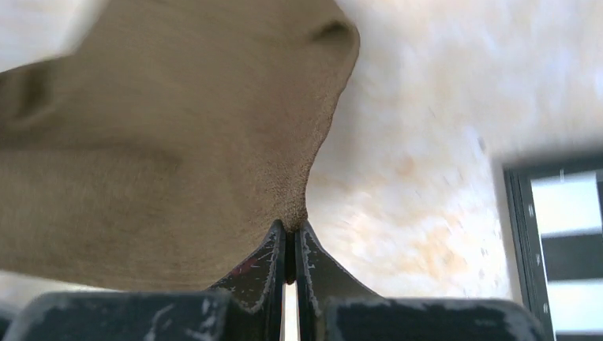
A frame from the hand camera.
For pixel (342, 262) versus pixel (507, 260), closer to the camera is pixel (507, 260).
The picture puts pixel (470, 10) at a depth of 25.4 centimetres.
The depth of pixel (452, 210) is 27.1 centimetres.
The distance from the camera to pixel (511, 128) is 25.2 centimetres.
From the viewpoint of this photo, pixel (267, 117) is 29.6 centimetres away.
